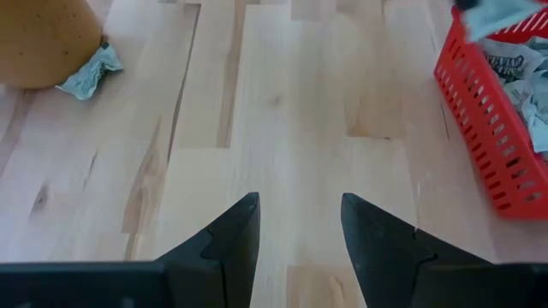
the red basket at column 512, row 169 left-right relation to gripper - Right.
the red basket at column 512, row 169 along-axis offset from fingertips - 5.4 centimetres.
